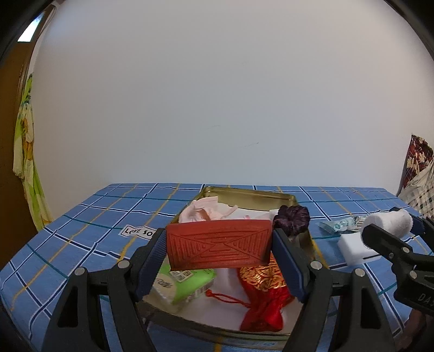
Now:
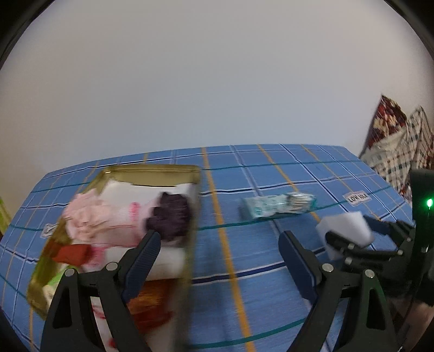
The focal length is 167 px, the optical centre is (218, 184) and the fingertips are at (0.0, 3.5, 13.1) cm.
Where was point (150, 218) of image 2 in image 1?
[279, 220]
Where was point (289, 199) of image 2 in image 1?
[355, 219]
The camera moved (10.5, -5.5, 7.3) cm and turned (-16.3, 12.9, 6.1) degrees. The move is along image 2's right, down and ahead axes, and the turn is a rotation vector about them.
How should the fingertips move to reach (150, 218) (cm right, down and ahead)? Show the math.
In image 1: (279, 220)
Lens distortion: too large to triangulate
Depth by eye ≈ 15.7 cm
Right of the camera ≈ -6.8 cm
Down from the camera ≈ 3.5 cm
Offset = (right, down, depth) - fingertips = (-6.8, 3.5, 15.7) - (0.0, 3.5, 13.1) = (-6.8, 0.0, 2.6) cm
Would the fingertips close on that exact spot? no
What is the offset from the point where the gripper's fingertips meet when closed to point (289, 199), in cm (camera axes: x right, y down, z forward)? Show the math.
In image 1: (355, 219)
Lens distortion: too large to triangulate
Depth by eye ≈ 21.6 cm
Right of the camera ≈ 9.9 cm
Down from the camera ≈ 2.2 cm
Offset = (right, down, depth) - fingertips = (9.9, 2.2, 21.6) - (0.0, 3.5, 13.1) = (9.9, -1.3, 8.5) cm
Would the fingertips close on that exact spot? no
